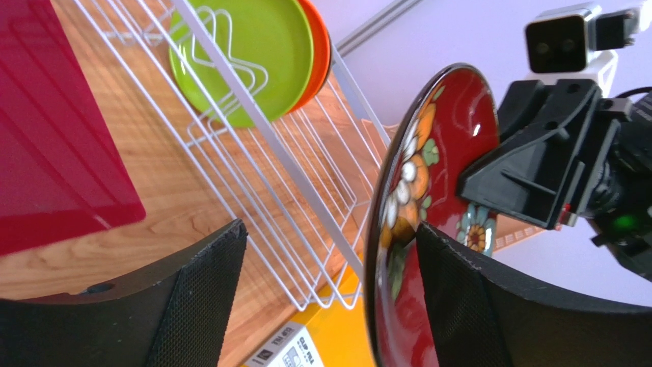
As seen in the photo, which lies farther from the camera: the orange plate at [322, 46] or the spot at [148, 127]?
the orange plate at [322, 46]

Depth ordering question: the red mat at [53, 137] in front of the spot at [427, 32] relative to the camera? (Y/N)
Y

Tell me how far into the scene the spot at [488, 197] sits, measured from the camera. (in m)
0.200 m

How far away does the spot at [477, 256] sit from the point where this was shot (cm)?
10.2 cm

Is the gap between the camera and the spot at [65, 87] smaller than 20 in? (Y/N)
Y

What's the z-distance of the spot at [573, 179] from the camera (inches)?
8.4 in

